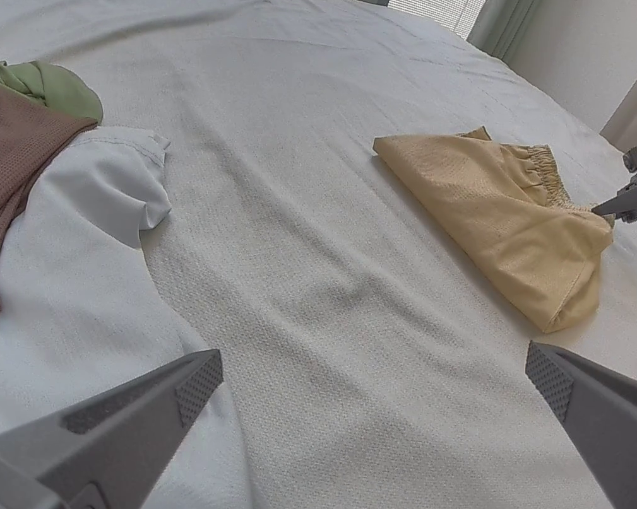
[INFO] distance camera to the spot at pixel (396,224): 11.3 in
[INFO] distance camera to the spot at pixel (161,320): 6.3 in
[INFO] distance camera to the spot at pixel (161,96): 12.3 in
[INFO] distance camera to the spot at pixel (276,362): 7.5 in
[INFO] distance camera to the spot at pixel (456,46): 38.0 in
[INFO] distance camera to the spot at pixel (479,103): 22.5 in
